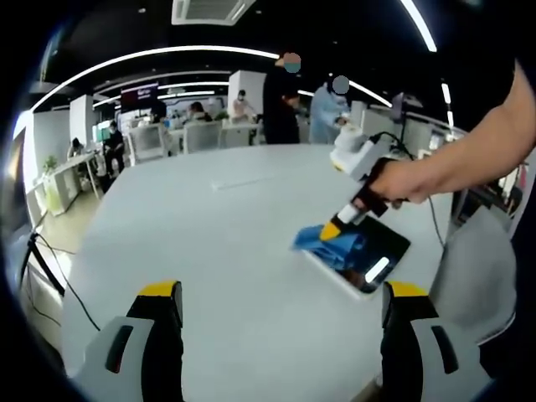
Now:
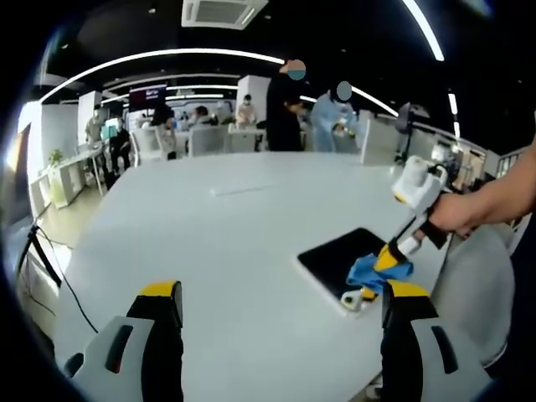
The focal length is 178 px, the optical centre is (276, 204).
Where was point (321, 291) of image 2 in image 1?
[329, 278]
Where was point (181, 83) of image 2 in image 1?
[172, 81]
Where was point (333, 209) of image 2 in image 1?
[334, 199]
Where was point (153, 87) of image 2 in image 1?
[145, 87]
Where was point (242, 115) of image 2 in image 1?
[237, 111]
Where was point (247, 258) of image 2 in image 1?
[253, 249]
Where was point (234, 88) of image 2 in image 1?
[225, 84]
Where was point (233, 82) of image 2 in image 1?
[224, 78]
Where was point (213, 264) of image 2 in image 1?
[220, 257]
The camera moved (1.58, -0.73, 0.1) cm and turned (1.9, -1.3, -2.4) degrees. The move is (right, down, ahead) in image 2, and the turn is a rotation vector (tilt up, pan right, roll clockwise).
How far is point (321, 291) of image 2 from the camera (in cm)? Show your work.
Same point in image 1: (329, 278)
Lens distortion: too large to triangulate
Depth ≈ 26.1 cm
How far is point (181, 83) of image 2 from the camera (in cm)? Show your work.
Same point in image 1: (172, 81)
Lens distortion: too large to triangulate
Depth ≈ 413.7 cm
